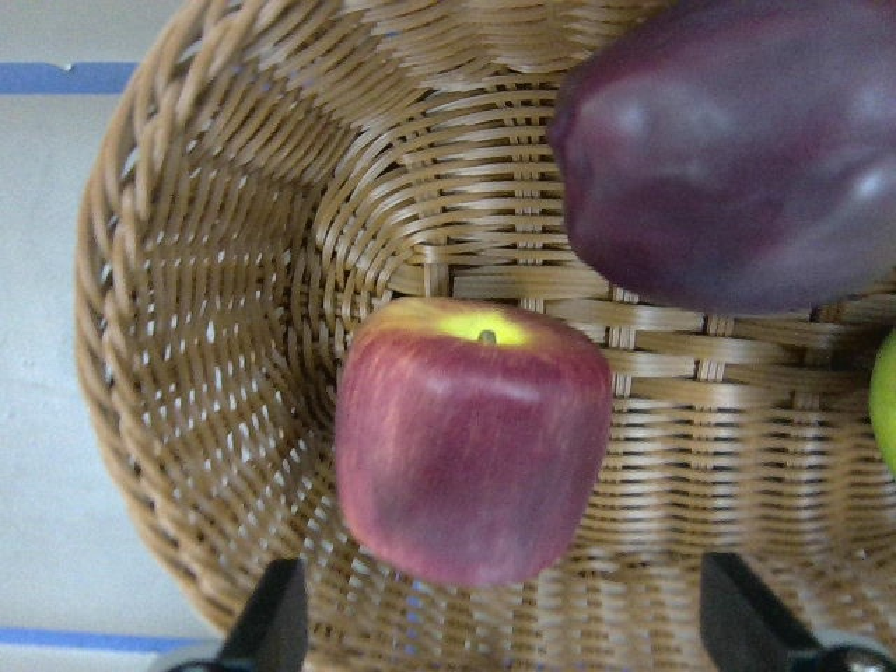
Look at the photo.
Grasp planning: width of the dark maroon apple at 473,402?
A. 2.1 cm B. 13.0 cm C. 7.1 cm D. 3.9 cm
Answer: C. 7.1 cm
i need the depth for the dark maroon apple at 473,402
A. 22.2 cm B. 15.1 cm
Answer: B. 15.1 cm
